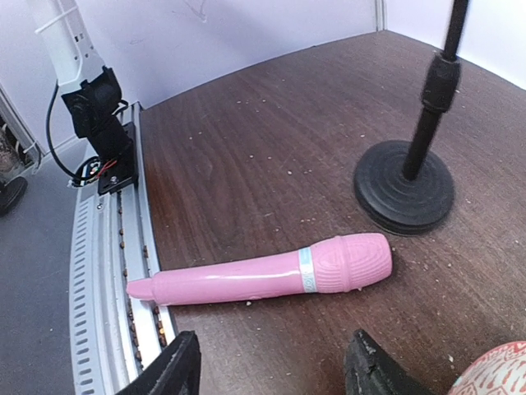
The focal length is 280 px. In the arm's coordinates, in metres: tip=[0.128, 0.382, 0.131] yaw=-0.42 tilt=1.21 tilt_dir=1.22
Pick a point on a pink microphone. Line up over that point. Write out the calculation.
Pink microphone: at (342, 263)
Going straight down, the gripper lands at: (302, 381)
Error right in the image ≈ 0.038 m
Error up in the image ≈ 0.075 m
Image right, in the arm's axes = (cos(yaw), sin(yaw)) = (cos(-0.42), sin(-0.42)) = (0.913, -0.408)
Image up, in the arm's axes = (-sin(yaw), cos(yaw)) = (0.408, 0.913)
Move = error right * image right + error up * image up = 0.038 * (0.913, -0.408) + 0.075 * (0.408, 0.913) = (0.065, 0.053) m
Goal = tip + move = (0.128, 0.382) + (0.065, 0.053) = (0.193, 0.435) m
Length of the move = sqrt(0.065^2 + 0.053^2) = 0.084 m
Lined up to begin with (within 0.02 m)? 0.084 >= 0.02, so no
